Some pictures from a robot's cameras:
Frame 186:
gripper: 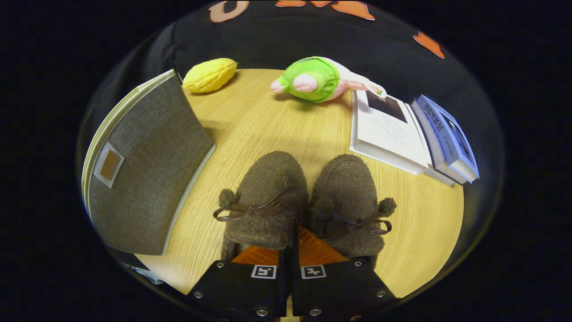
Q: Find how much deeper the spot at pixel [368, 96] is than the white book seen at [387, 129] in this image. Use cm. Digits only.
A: 5.9
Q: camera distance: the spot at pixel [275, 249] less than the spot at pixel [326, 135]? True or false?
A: true
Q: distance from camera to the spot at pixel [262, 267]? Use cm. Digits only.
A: 6.5
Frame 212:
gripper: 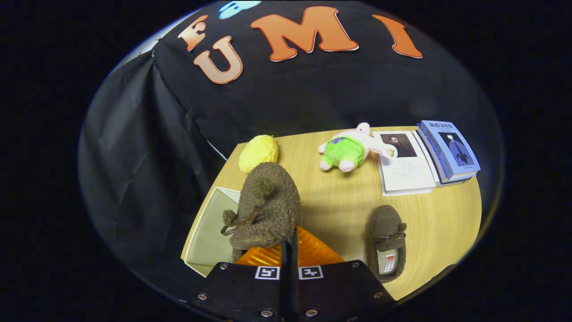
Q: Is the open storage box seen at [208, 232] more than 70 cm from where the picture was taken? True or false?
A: false
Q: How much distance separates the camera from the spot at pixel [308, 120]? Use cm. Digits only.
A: 64.4
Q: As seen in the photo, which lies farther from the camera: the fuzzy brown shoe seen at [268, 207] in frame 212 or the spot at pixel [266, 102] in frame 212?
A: spot at pixel [266, 102] in frame 212
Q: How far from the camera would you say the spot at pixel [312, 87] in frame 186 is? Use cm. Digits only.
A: 19.1
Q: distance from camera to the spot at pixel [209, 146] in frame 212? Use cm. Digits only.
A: 90.9
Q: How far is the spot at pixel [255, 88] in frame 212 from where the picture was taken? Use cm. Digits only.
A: 56.7
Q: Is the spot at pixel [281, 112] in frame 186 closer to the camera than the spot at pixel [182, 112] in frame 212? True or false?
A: true
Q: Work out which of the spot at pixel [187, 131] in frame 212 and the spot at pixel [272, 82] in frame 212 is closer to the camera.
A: spot at pixel [272, 82] in frame 212
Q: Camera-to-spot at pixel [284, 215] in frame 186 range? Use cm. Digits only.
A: 11.9
